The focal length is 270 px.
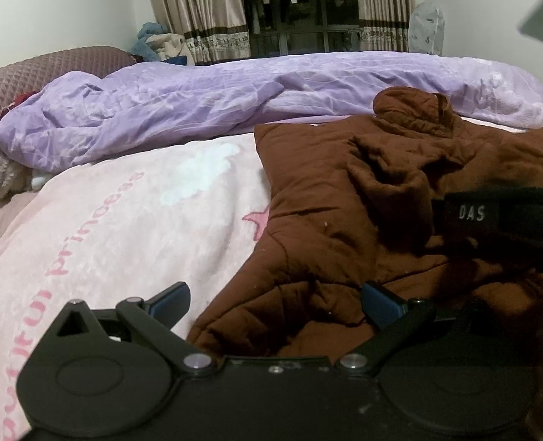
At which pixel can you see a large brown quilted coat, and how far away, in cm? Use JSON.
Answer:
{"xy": [342, 201], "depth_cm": 16.0}

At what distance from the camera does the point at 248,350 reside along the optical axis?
10.6cm

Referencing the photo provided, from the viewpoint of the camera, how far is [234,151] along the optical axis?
0.35 m

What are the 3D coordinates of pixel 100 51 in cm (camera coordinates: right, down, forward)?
(-116.4, -113.6, 126.0)

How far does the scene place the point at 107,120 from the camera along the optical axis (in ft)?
1.64

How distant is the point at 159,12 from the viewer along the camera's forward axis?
1.82 meters

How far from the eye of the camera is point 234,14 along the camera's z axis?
177.2 centimetres

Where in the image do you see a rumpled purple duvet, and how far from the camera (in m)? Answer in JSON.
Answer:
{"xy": [199, 101], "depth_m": 0.448}

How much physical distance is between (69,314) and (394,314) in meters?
0.12

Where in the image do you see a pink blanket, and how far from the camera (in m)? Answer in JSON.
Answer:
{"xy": [128, 219], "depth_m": 0.261}

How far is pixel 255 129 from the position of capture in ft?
0.93

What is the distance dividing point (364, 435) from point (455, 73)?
77.1 cm

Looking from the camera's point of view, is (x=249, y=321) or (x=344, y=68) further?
(x=344, y=68)

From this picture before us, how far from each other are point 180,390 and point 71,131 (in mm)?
661

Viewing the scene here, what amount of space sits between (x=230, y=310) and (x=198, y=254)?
0.328ft

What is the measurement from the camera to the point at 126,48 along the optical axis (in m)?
1.77

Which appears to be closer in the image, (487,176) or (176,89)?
(487,176)

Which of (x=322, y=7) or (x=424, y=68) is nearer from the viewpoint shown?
(x=424, y=68)

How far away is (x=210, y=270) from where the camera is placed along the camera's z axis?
0.19m

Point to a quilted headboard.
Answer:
[56, 65]

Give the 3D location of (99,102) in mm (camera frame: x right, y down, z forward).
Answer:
(-488, -333, 590)
